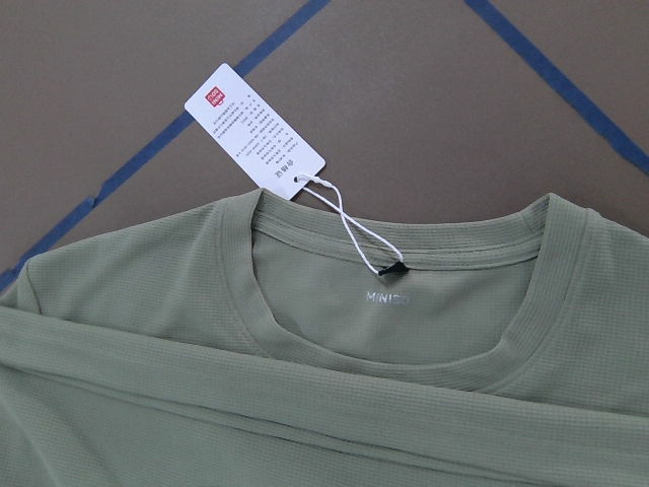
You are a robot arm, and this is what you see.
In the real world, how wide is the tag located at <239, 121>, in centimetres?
Approximately 3.9 centimetres.
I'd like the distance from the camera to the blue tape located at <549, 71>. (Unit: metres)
Approximately 0.265 metres.
